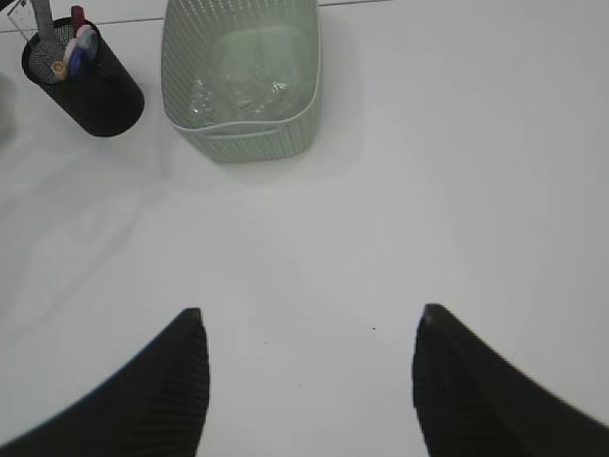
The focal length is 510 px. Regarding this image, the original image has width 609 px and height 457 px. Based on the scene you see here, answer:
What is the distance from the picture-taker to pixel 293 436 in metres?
0.451

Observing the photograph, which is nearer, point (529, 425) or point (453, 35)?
point (529, 425)

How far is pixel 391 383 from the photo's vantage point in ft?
1.486

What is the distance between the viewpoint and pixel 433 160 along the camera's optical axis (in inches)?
20.46

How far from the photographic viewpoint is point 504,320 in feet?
1.501

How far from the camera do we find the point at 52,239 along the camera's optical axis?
0.552m

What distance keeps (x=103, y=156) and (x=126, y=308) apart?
7.15 inches

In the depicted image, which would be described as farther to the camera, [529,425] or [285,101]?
[285,101]

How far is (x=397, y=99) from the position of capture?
1.806ft

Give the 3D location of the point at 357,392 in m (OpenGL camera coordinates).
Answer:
(0.047, -0.145, -0.455)

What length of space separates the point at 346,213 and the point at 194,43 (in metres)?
0.260

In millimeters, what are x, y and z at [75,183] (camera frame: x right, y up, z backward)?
(-255, 50, -572)

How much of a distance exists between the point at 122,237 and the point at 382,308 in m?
0.280

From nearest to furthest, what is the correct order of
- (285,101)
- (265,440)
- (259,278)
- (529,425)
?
1. (529,425)
2. (265,440)
3. (259,278)
4. (285,101)

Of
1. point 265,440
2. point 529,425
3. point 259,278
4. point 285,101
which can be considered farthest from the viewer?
point 285,101

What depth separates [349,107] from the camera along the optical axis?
55.6 cm

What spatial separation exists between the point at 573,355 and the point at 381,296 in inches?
6.70

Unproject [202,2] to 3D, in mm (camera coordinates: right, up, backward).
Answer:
(-114, 253, -566)

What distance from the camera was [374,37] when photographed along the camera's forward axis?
0.584 meters

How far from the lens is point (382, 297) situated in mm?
479

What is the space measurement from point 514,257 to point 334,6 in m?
0.362

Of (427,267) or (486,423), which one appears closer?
(486,423)

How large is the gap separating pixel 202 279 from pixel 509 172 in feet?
1.067
